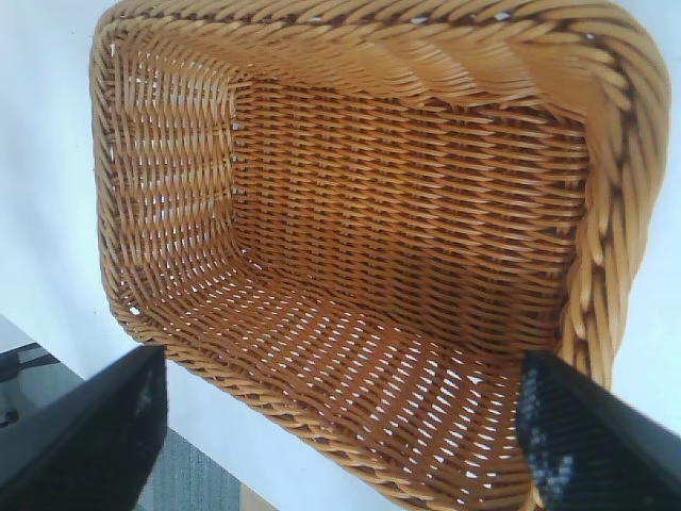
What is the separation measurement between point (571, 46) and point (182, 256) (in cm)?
27.4

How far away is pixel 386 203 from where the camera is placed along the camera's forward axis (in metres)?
0.295

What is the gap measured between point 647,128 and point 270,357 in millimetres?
212

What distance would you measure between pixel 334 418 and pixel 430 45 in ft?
0.532

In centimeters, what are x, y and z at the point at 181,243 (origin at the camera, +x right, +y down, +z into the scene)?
(-10.6, 0.0, 35.5)

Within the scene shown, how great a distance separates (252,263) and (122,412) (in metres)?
0.271

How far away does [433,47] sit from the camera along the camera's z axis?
0.185m

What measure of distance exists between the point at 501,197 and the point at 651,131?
0.114 metres

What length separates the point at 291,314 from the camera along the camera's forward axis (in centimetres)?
32.4

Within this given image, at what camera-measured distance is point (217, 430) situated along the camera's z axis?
455mm

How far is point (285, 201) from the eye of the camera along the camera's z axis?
0.336m

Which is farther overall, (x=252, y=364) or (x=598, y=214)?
(x=252, y=364)

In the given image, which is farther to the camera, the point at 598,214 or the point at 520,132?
the point at 520,132

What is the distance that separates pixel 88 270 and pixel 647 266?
1.499 ft

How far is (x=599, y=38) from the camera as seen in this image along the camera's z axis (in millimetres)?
142

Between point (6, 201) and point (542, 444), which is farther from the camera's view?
point (6, 201)

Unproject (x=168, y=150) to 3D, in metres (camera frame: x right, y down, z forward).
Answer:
(-0.107, -0.057, 0.334)

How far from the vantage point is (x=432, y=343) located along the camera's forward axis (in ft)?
0.945

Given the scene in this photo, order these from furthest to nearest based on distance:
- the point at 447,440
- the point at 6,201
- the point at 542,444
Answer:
1. the point at 6,201
2. the point at 447,440
3. the point at 542,444

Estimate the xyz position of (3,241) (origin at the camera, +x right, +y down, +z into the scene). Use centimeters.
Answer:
(-37.1, -0.3, 60.1)

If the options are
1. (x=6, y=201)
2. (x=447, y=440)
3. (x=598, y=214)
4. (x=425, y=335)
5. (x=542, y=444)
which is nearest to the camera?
(x=542, y=444)

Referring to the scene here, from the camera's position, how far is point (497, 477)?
0.673ft

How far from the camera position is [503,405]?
9.70 inches
